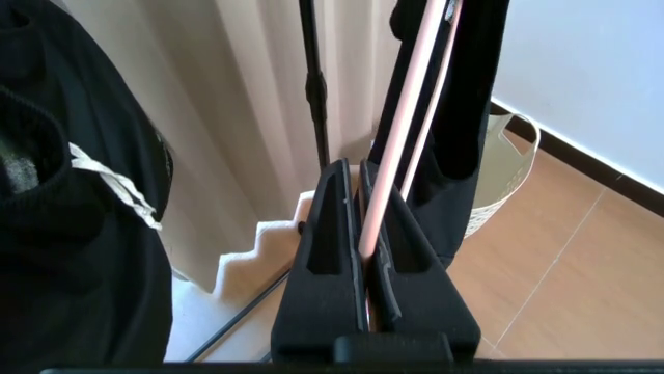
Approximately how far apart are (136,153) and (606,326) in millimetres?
1364

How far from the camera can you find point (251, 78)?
0.73m

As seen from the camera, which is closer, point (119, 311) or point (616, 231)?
point (119, 311)

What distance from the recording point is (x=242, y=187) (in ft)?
3.47

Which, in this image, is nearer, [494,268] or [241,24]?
[241,24]

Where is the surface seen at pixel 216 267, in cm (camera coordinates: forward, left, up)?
(118.2, 38.9, -28.2)

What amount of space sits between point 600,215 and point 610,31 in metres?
0.65

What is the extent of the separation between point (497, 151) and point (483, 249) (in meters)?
0.36

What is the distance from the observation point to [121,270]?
1.394 feet

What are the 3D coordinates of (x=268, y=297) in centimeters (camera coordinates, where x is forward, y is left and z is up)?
(116.5, 20.6, -38.1)

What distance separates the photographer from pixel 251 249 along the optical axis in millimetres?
1233

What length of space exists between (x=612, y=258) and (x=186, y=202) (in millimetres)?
1395

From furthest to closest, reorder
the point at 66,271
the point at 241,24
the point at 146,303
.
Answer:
the point at 241,24 → the point at 146,303 → the point at 66,271

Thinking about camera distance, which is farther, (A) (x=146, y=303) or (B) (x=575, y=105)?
(B) (x=575, y=105)

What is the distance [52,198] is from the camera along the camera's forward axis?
26.8 centimetres

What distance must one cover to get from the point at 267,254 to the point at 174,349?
1.385ft

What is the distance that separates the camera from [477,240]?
4.081 feet

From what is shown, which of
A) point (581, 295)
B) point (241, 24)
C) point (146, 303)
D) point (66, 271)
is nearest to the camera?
point (66, 271)

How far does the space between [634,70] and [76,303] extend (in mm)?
1452

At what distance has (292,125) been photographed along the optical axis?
1.02 m

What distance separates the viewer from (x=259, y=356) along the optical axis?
105.8cm

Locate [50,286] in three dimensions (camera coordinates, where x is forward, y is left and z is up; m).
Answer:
(0.326, 0.268, -0.097)

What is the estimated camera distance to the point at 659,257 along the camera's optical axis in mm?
1155
